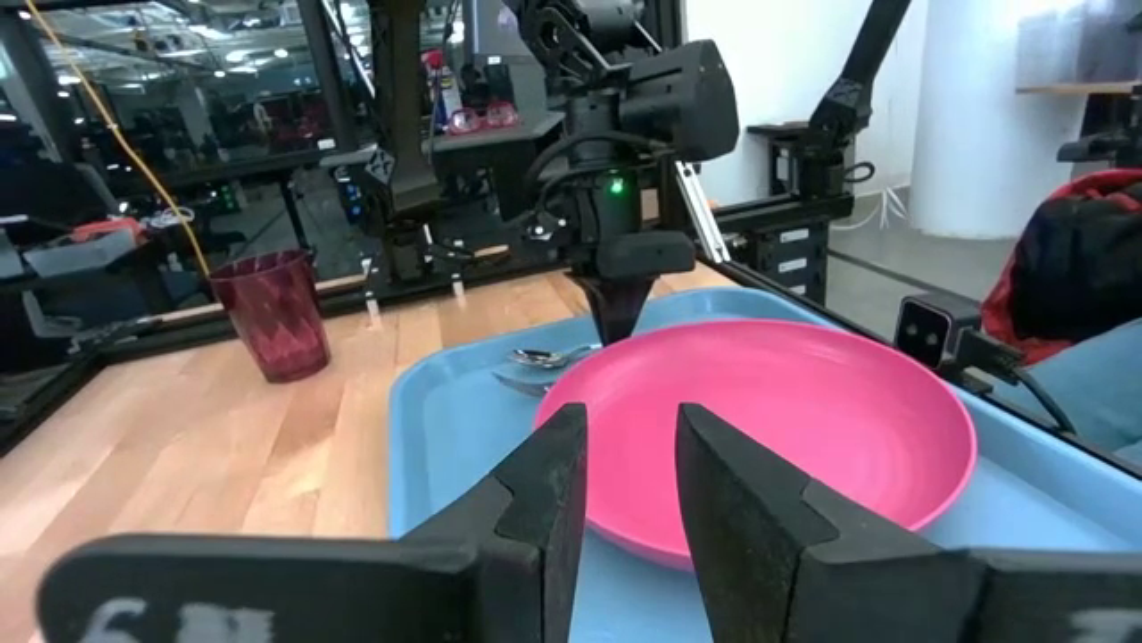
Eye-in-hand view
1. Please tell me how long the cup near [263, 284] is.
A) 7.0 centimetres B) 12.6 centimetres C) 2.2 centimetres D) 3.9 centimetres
B
